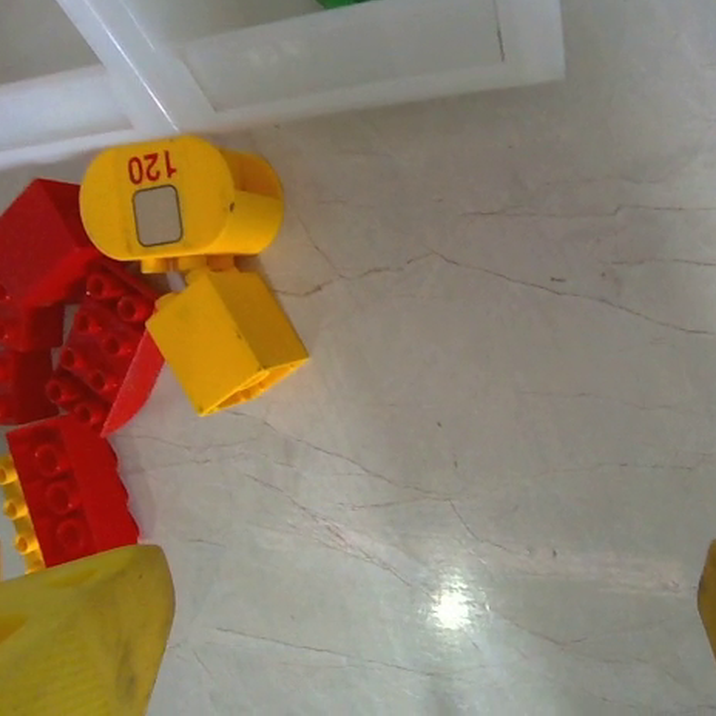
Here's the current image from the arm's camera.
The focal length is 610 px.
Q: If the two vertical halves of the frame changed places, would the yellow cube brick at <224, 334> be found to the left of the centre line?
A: no
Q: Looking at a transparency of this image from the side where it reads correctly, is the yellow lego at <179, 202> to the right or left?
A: left
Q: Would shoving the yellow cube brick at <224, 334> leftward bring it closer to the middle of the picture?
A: no
